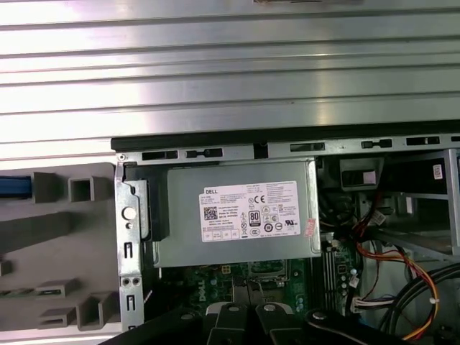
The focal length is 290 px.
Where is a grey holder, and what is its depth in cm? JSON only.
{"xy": [101, 305], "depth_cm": 32.9}
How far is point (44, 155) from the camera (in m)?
0.376
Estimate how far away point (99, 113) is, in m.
0.379
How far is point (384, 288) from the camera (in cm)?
35.7
